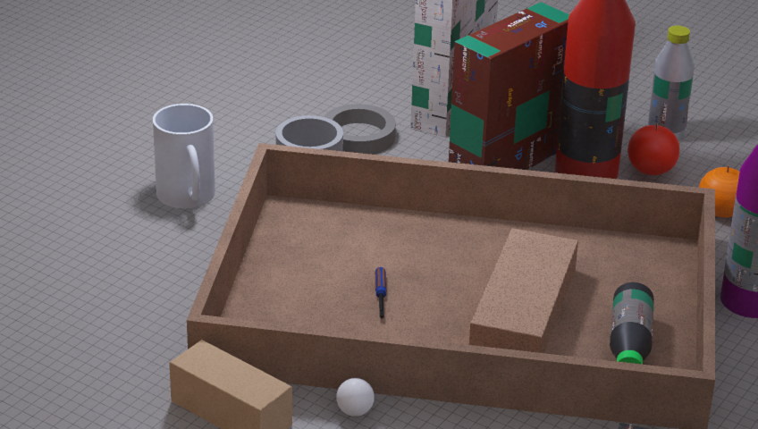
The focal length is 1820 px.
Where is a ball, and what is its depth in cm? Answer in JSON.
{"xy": [355, 397], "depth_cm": 204.0}
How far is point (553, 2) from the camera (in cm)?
295.1
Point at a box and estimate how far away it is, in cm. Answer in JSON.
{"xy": [509, 90], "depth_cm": 240.8}
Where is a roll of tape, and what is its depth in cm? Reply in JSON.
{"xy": [369, 118], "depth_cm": 260.6}
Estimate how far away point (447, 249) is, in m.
2.35
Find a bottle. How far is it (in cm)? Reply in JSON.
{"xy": [632, 323], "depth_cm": 214.0}
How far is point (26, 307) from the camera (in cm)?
222.6
